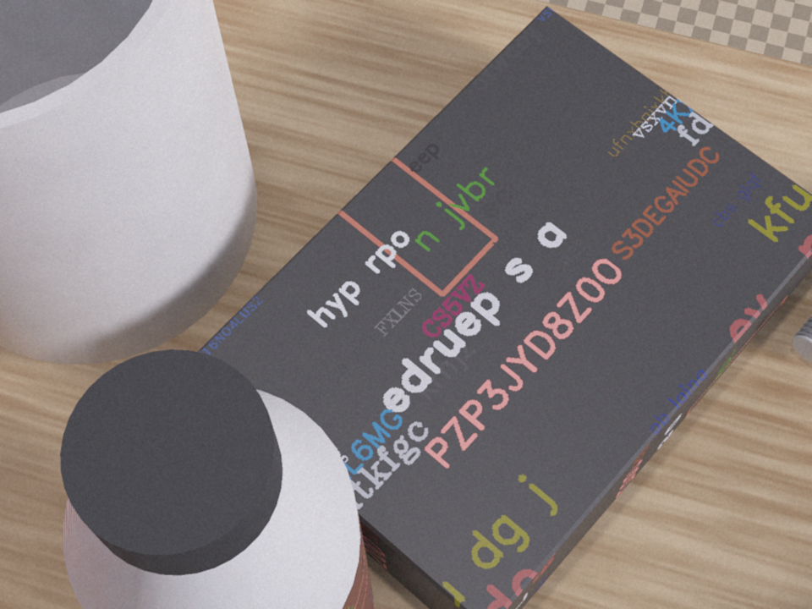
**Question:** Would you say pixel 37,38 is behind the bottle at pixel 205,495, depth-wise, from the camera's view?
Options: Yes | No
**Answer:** Yes

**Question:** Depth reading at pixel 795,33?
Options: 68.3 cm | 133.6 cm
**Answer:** 133.6 cm

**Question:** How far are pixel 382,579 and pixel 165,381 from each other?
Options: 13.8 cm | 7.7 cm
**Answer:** 13.8 cm

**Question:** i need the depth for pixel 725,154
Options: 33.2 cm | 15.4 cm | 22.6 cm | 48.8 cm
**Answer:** 33.2 cm

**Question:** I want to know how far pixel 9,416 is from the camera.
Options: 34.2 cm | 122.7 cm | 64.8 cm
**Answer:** 34.2 cm

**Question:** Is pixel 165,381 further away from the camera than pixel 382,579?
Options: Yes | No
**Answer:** No

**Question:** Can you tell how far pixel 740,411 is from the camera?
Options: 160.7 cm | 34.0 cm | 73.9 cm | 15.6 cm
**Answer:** 34.0 cm

